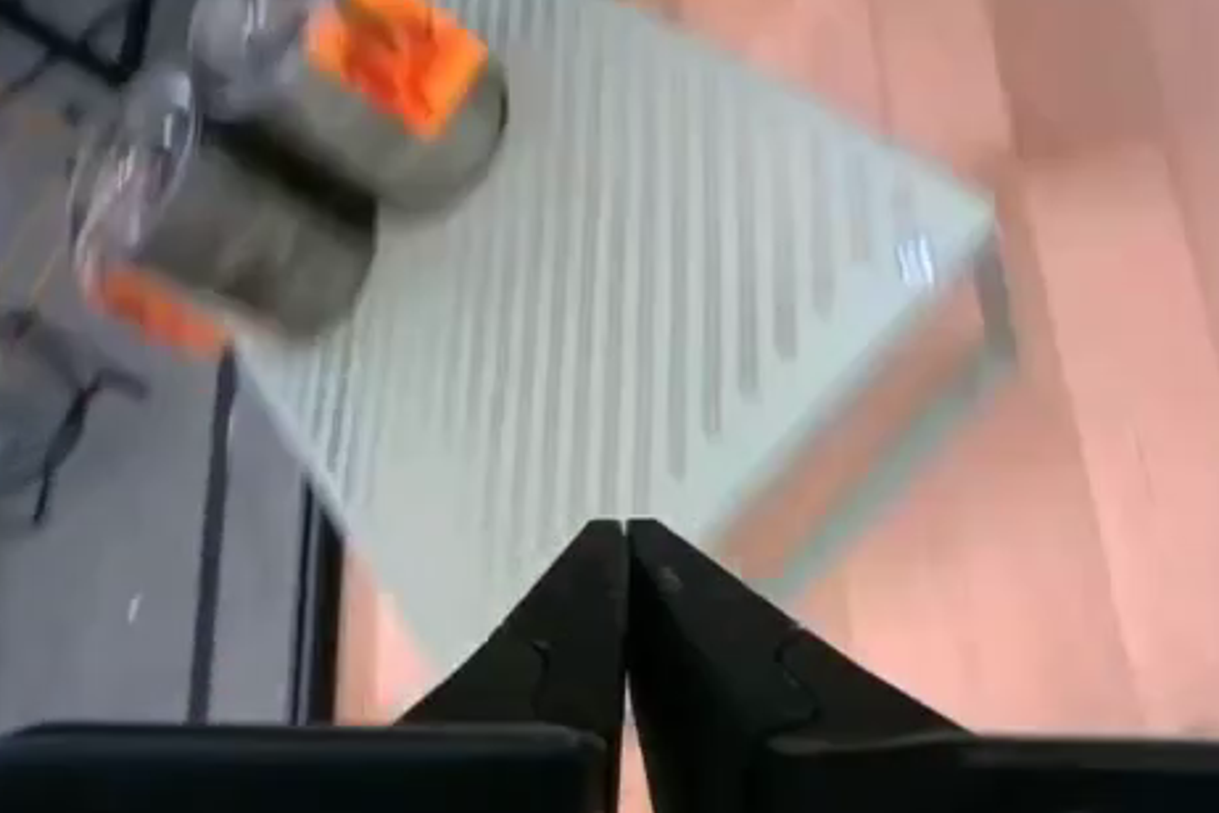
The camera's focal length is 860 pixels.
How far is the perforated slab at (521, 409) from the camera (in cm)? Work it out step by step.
Real span ~ 21.9 cm
Endpoints: (408, 619), (717, 51)
Apparent span = sqrt((717 - 408)**2 + (619 - 51)**2) = 647 px
Distance = focal length * real span / apparent span = 860 * 21.9 / 647 = 29.1 cm
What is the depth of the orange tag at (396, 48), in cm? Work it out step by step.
Real span ~ 4.8 cm
Endpoints: (338, 5), (463, 98)
Apparent span = sqrt((463 - 338)**2 + (98 - 5)**2) = 156 px
Distance = focal length * real span / apparent span = 860 * 4.8 / 156 = 26.5 cm
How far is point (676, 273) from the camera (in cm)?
27.1
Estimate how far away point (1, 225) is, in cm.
301.3
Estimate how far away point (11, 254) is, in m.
2.893
